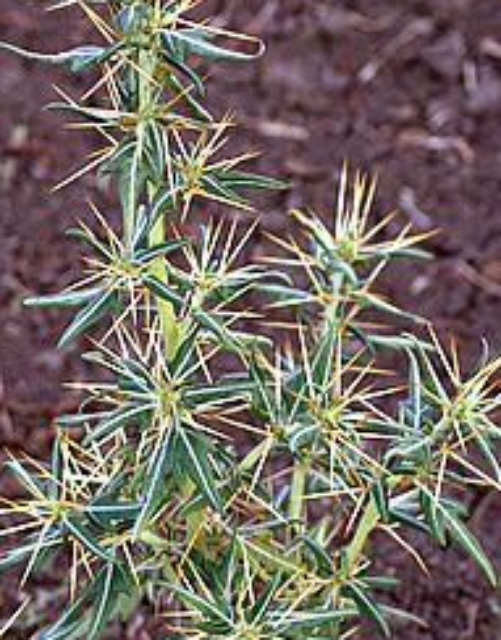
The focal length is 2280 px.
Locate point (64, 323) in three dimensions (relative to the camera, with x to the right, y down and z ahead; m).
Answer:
(-0.27, 0.01, 3.35)

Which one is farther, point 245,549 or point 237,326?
point 237,326

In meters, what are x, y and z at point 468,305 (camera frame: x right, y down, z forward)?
(0.32, -0.02, 3.33)

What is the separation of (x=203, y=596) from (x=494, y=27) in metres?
1.74

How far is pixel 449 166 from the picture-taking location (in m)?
3.51

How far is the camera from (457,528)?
7.12ft

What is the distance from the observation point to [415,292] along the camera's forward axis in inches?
132

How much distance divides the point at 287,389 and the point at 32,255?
129 cm

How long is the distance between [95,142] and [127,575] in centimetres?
154

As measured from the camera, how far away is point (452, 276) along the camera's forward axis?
337 cm

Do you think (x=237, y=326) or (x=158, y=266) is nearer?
(x=158, y=266)

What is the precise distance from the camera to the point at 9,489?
3088 mm

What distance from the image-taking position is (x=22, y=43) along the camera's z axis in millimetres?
3725

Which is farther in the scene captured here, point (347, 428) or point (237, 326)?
point (237, 326)

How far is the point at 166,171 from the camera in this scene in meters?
2.07

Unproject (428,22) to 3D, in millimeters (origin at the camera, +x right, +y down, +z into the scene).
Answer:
(289, -482, 3688)

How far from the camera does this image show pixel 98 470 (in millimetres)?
2203

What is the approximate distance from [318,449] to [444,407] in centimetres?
13

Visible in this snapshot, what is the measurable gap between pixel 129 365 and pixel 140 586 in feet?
0.74

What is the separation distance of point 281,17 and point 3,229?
1.98 ft

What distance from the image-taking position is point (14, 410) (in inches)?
126
